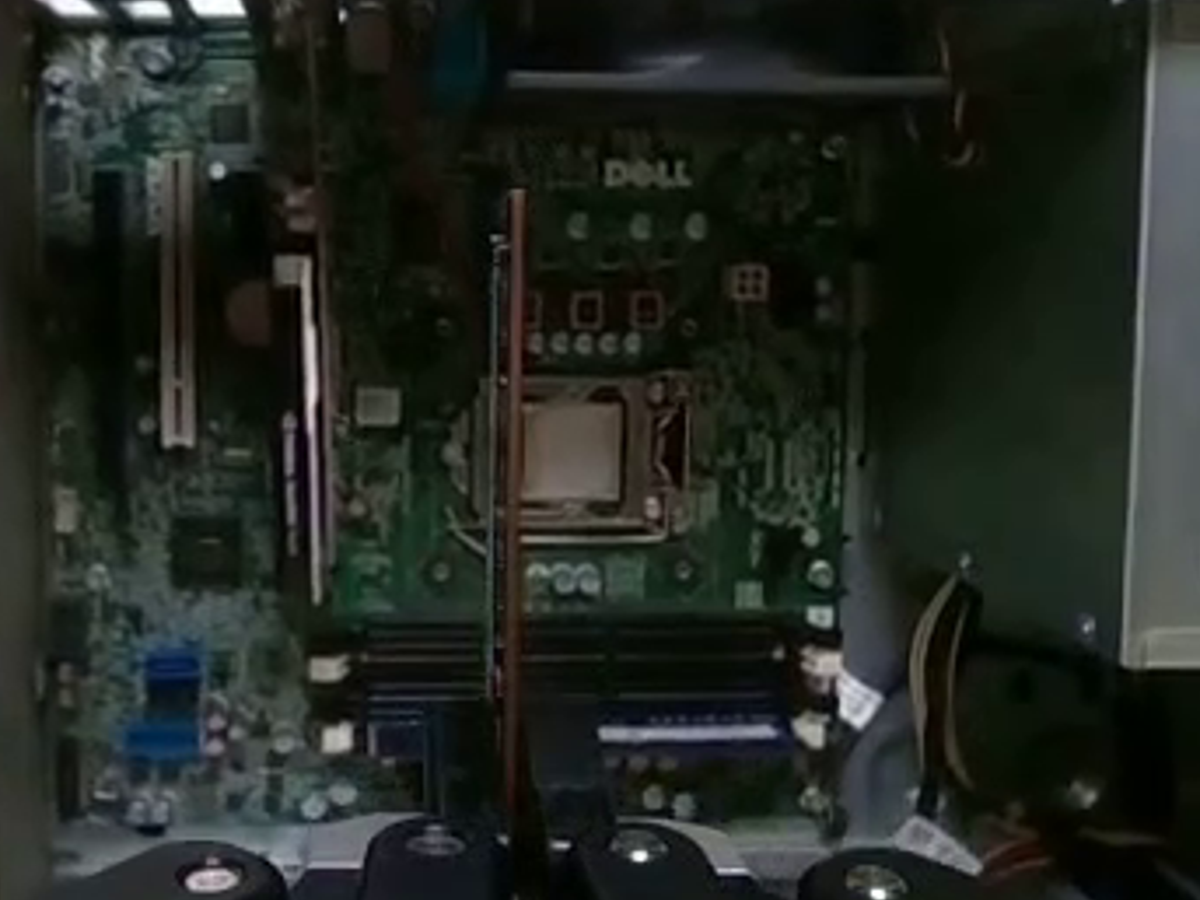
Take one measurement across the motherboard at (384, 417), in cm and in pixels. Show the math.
Actual size ≈ 24.3 cm
Edges: (49, 423), (844, 409)
Size in the image = √((844 - 49)² + (423 - 409)²) = 795 px
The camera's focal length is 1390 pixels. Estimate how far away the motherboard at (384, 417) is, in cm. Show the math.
Depth = focal length × actual size / size in the image = 1390 × 24.3 / 795 = 42.5 cm
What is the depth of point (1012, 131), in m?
0.336
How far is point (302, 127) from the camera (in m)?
0.410
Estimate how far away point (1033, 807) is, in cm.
42.9
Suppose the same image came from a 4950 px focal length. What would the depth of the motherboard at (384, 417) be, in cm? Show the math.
Depth = focal length × actual size / size in the image = 4950 × 24.3 / 795 = 151.3 cm
